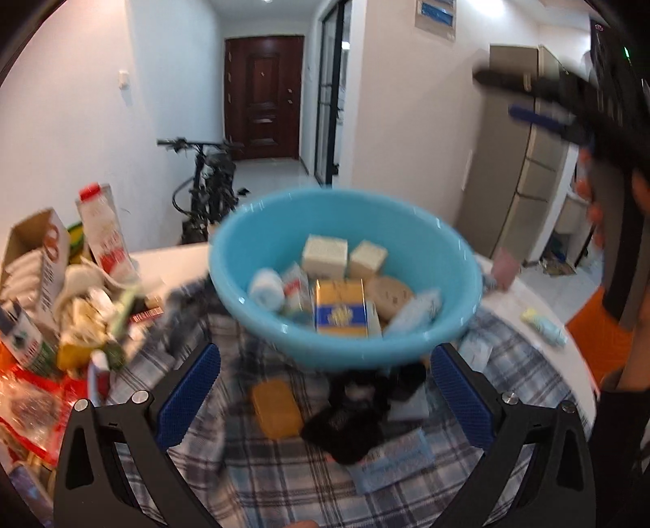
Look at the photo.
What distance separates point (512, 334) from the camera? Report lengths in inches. 12.2 inches
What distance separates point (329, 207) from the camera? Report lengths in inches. 15.1 inches
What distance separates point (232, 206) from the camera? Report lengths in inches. 70.1 inches
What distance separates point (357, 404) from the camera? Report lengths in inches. 8.2 inches
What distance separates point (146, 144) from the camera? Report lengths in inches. 40.4 inches
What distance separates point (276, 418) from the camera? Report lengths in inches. 8.1 inches
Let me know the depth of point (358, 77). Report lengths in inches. 43.4 inches
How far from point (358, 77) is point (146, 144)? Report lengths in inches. 50.5 inches
